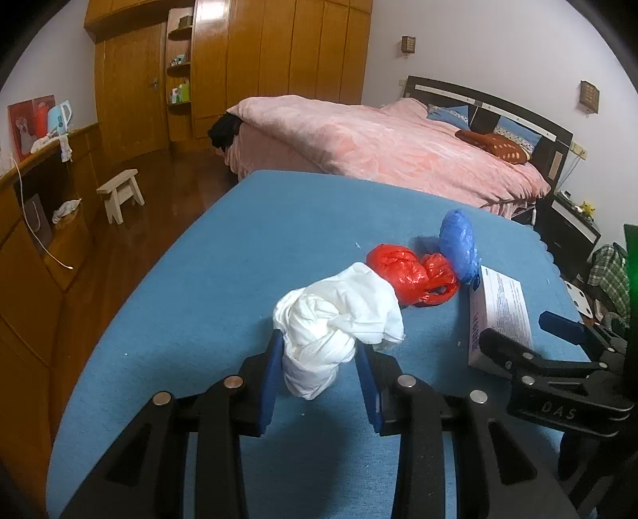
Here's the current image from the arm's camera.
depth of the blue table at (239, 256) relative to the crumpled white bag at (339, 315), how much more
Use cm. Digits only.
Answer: 12.6
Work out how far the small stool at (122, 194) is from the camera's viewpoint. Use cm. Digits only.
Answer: 112.5
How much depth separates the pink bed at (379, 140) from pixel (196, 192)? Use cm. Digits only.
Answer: 92.6
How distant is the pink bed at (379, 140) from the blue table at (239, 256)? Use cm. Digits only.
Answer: 50.3
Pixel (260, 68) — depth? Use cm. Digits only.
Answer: 198.4
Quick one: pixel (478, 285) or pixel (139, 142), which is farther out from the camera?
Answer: pixel (139, 142)
